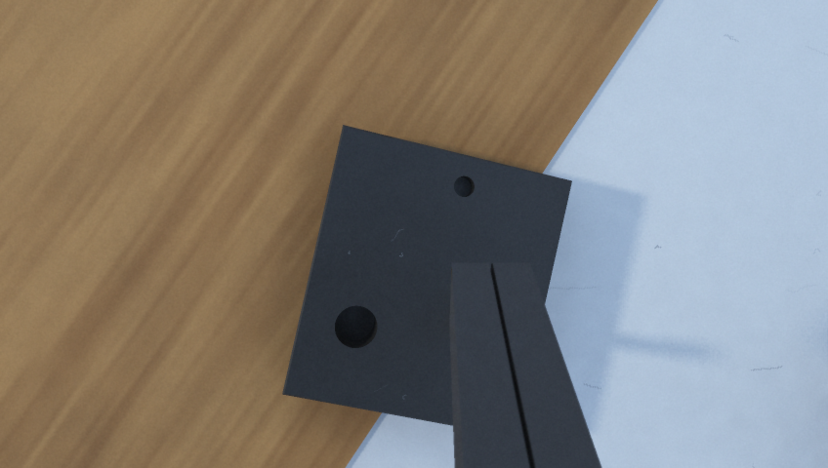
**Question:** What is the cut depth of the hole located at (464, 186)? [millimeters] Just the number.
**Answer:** 4

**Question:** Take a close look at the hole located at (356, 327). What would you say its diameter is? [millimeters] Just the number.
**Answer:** 11

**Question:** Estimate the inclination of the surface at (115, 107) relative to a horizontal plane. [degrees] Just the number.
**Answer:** 0

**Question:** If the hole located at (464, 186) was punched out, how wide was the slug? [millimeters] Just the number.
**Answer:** 6

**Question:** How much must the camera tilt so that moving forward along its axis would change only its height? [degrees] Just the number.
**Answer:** 8

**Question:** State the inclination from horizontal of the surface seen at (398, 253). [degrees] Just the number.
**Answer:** 0

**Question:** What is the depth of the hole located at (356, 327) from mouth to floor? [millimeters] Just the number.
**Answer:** 12

